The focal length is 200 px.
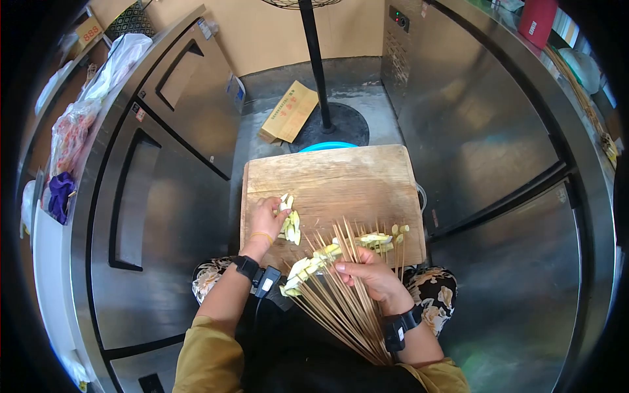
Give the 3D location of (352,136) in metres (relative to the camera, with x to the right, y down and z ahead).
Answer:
(0.159, -0.342, 1.021)

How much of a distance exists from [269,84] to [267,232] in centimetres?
105.3

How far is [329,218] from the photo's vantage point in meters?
0.511

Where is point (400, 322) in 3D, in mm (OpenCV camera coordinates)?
(127, 199, 270)

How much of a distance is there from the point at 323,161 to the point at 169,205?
1.542ft

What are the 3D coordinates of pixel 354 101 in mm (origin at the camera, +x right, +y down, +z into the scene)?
(198, -618, 1123)

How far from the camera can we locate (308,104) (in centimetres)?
95.7

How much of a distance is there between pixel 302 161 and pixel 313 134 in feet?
1.619

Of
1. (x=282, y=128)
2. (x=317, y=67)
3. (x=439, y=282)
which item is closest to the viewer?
(x=439, y=282)

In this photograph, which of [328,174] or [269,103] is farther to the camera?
[269,103]

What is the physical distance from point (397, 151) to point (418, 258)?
30.6 cm

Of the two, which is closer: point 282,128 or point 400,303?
point 400,303

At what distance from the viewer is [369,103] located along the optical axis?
1124 mm

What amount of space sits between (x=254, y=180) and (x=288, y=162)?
113mm

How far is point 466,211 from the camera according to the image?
44.1 centimetres

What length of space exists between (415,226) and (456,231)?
0.729 feet

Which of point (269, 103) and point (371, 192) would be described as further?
point (269, 103)

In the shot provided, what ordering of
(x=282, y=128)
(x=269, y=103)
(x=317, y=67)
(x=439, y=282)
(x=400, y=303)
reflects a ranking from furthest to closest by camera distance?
1. (x=269, y=103)
2. (x=282, y=128)
3. (x=317, y=67)
4. (x=439, y=282)
5. (x=400, y=303)

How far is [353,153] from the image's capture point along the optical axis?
56.1 centimetres

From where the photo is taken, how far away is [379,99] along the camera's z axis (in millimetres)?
1130

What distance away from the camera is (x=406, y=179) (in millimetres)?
524

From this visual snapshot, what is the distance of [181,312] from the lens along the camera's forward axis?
1.283 feet

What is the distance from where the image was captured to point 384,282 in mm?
300
